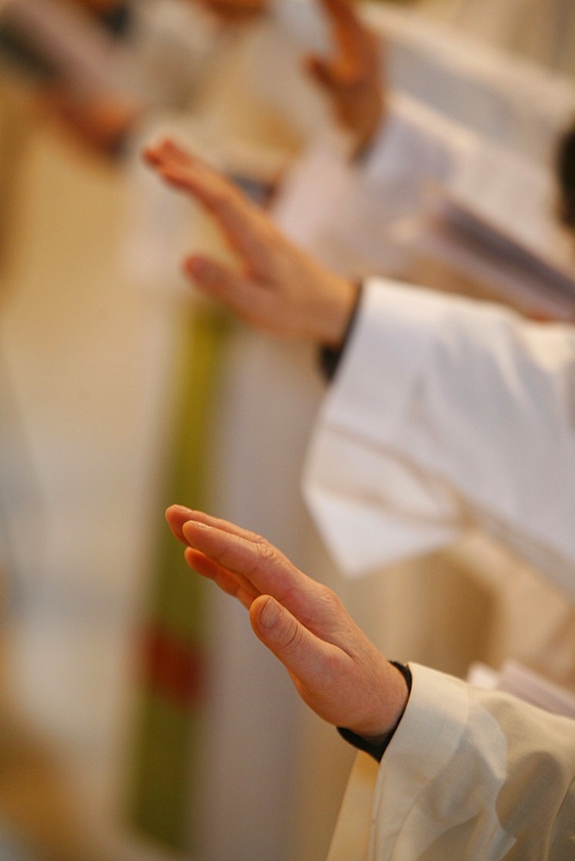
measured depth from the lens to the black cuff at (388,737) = 661 mm
